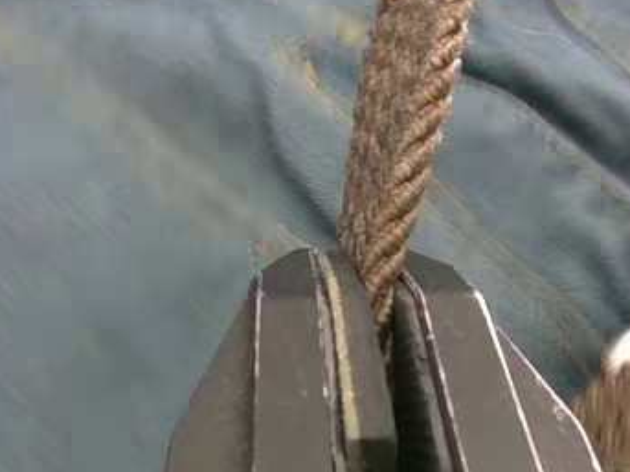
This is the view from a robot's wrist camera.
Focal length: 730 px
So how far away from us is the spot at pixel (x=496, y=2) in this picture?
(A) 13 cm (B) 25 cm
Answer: (B) 25 cm
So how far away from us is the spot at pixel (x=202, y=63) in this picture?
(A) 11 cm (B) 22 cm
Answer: (B) 22 cm
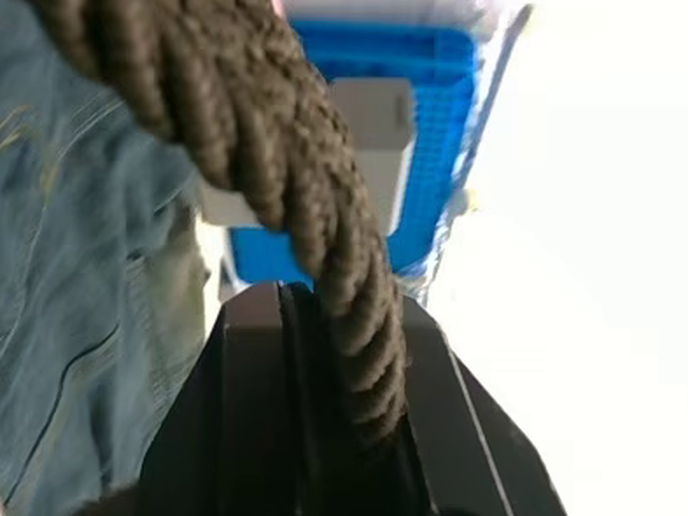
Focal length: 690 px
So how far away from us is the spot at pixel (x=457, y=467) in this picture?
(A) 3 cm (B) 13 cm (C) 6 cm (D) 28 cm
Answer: (C) 6 cm
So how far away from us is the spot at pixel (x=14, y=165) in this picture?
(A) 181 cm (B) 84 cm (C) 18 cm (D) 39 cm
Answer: (C) 18 cm
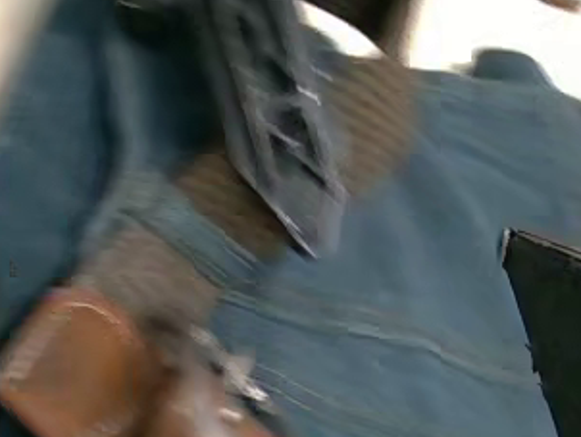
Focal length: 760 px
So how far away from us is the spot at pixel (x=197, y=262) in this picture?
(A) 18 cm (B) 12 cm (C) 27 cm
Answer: (A) 18 cm
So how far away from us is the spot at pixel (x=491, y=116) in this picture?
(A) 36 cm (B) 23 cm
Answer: (A) 36 cm
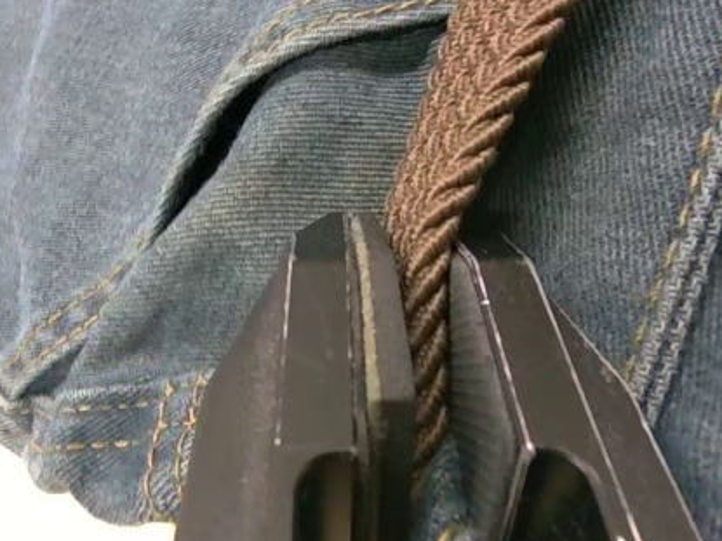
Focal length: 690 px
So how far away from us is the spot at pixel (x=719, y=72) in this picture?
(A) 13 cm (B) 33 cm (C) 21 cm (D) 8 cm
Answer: (D) 8 cm
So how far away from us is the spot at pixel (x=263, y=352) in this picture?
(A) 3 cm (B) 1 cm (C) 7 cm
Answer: (C) 7 cm
